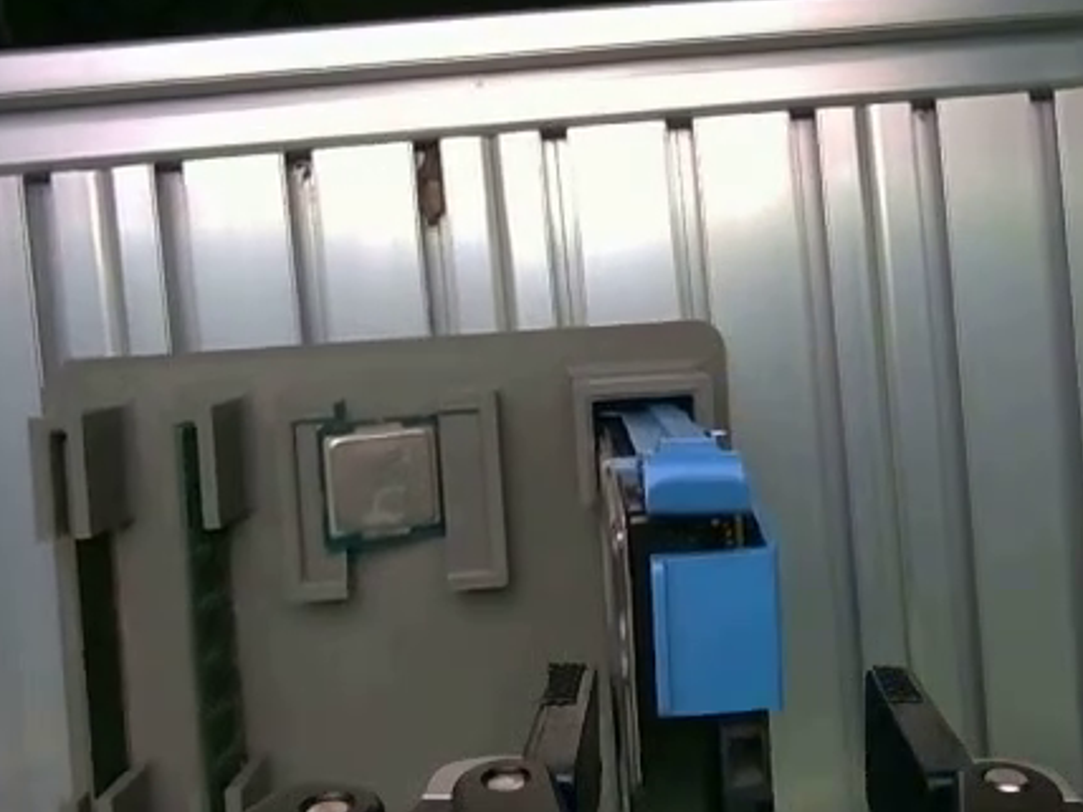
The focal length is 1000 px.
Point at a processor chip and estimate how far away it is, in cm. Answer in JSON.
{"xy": [380, 481], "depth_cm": 29.6}
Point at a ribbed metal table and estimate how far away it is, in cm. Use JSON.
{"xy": [1076, 461], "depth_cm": 32.8}
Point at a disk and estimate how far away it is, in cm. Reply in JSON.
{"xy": [709, 623], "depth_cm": 15.9}
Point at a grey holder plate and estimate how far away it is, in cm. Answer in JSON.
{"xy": [522, 648], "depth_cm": 30.8}
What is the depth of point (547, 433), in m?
0.307
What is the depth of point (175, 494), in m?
0.299
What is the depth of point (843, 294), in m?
0.323
